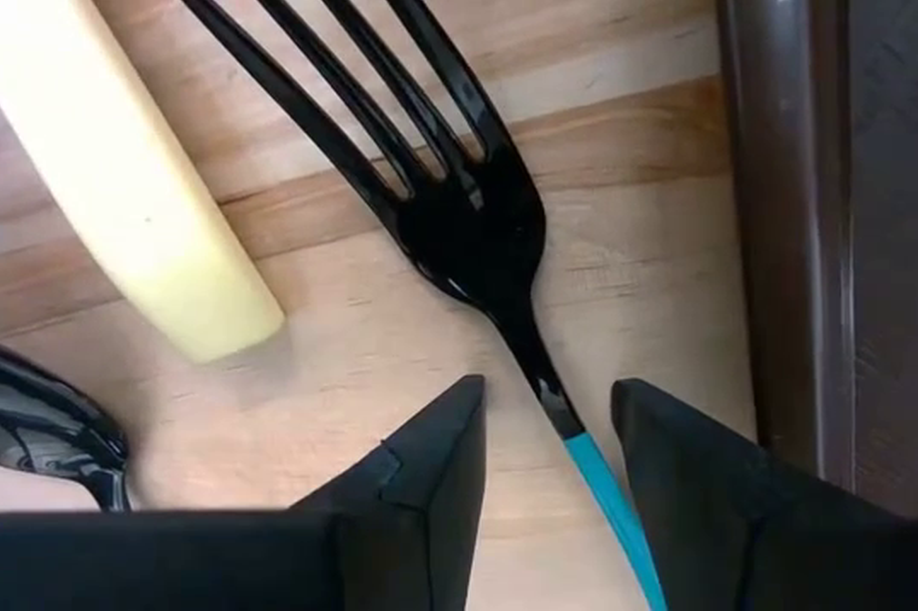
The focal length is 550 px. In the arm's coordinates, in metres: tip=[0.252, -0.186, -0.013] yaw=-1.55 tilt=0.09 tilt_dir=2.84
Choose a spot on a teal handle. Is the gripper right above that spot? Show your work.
Teal handle: at (582, 448)
Where the gripper would land: (564, 404)
Error right in the picture ≈ 0.003 m
Error up in the picture ≈ -0.006 m
Picture right, in the arm's axes = (cos(yaw), sin(yaw)) = (cos(-1.55), sin(-1.55)) = (0.021, -1.000)
Picture up, in the arm's axes = (-sin(yaw), cos(yaw)) = (1.000, 0.021)
Move = error right × picture right + error up × picture up = 0.003 × (0.021, -1.000) + (-0.006) × (1.000, 0.021) = (-0.006, -0.003) m
New position = tip + move = (0.252, -0.186) + (-0.006, -0.003) = (0.246, -0.189) m
Distance to move = √((-0.006)² + (-0.003)²) = 0.007 m
Lined up (within 0.02 m)? 0.007 < 0.02, so yes
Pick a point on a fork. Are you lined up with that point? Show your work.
Fork: at (464, 221)
Where the gripper would land: (564, 404)
Error right in the picture ≈ -0.018 m
Error up in the picture ≈ 0.038 m
Picture right, in the arm's axes = (cos(yaw), sin(yaw)) = (cos(-1.55), sin(-1.55)) = (0.021, -1.000)
Picture up, in the arm's axes = (-sin(yaw), cos(yaw)) = (1.000, 0.021)
Move = error right × picture right + error up × picture up = -0.018 × (0.021, -1.000) + 0.038 × (1.000, 0.021) = (0.038, 0.019) m
New position = tip + move = (0.252, -0.186) + (0.038, 0.019) = (0.290, -0.167) m
Distance to move = √(0.038² + 0.019²) = 0.042 m
Lined up (within 0.02 m)? 0.042 ≥ 0.02, so no
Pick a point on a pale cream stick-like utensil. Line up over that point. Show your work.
Pale cream stick-like utensil: at (108, 156)
Where the gripper would land: (564, 404)
Error right in the picture ≈ -0.070 m
Error up in the picture ≈ 0.049 m
Picture right, in the arm's axes = (cos(yaw), sin(yaw)) = (cos(-1.55), sin(-1.55)) = (0.021, -1.000)
Picture up, in the arm's axes = (-sin(yaw), cos(yaw)) = (1.000, 0.021)
Move = error right × picture right + error up × picture up = -0.070 × (0.021, -1.000) + 0.049 × (1.000, 0.021) = (0.048, 0.071) m
New position = tip + move = (0.252, -0.186) + (0.048, 0.071) = (0.300, -0.115) m
Distance to move = √(0.048² + 0.071²) = 0.086 m
Lined up to begin with (within 0.02 m)? 0.086 ≥ 0.02, so no
